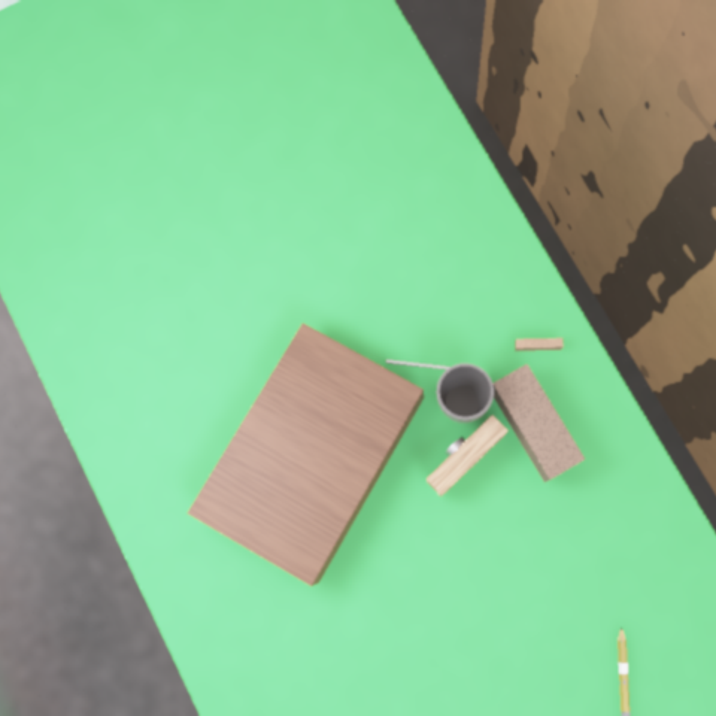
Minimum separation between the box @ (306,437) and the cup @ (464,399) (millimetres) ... 15 mm
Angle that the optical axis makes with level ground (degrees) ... 78°
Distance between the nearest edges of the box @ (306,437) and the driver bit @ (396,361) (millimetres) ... 13 mm
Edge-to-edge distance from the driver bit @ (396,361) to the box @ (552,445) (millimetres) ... 50 mm
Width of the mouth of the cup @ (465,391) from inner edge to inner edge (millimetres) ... 53 mm
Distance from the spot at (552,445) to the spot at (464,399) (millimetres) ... 119 mm
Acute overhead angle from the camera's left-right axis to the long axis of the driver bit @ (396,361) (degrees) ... 8°
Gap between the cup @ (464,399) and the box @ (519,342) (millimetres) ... 59 mm
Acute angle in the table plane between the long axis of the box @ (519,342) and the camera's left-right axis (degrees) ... 0°
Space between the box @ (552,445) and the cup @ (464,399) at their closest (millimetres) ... 5 mm
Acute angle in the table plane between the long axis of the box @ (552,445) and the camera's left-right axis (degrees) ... 61°
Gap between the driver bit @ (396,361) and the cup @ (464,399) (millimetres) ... 17 mm
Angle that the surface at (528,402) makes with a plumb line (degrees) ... 90°
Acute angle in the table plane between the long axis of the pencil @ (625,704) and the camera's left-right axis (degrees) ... 90°
